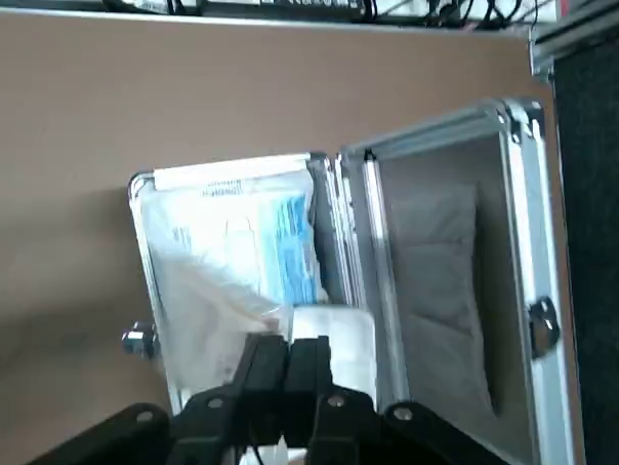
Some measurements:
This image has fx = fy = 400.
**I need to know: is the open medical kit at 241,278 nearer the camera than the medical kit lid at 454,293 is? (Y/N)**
N

